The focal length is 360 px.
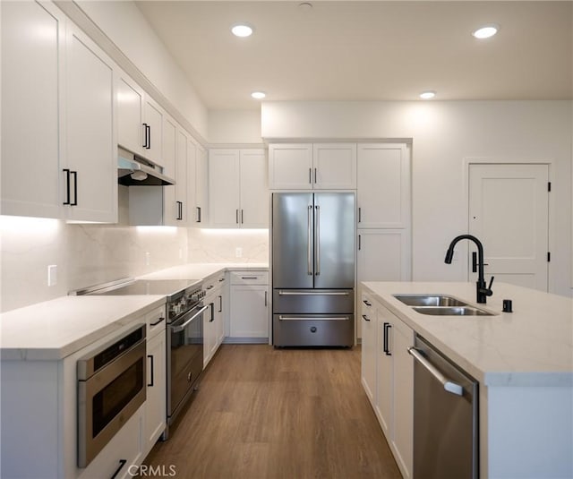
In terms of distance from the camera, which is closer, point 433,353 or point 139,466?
point 433,353

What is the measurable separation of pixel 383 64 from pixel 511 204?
232cm

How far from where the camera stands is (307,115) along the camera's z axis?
4184 millimetres

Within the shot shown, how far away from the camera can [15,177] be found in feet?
4.62

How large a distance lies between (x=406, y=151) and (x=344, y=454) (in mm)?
3307

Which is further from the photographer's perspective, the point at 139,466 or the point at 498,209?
the point at 498,209

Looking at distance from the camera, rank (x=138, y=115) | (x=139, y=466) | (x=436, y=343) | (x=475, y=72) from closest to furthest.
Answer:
1. (x=436, y=343)
2. (x=139, y=466)
3. (x=138, y=115)
4. (x=475, y=72)

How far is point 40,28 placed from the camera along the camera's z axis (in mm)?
1563

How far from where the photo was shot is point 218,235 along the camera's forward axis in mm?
4773

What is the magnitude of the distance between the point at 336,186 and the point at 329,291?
1.21m

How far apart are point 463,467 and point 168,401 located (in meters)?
1.73

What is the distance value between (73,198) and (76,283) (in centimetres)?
77

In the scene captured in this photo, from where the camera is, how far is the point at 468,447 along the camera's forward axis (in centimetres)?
111

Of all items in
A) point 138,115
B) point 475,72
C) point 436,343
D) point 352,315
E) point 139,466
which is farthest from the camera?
point 352,315

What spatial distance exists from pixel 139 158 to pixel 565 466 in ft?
9.22

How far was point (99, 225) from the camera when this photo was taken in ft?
8.45

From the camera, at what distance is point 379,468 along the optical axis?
203cm

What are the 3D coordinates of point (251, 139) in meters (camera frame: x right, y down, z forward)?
(-0.44, -1.24, 4.52)

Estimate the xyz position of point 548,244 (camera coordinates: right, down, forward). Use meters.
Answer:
(3.04, 0.06, 4.23)

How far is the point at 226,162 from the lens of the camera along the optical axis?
4.55 metres

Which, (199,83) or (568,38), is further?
(199,83)

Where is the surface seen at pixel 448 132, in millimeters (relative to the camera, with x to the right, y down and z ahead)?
(1874, -1239, 4207)

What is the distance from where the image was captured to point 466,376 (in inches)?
45.3
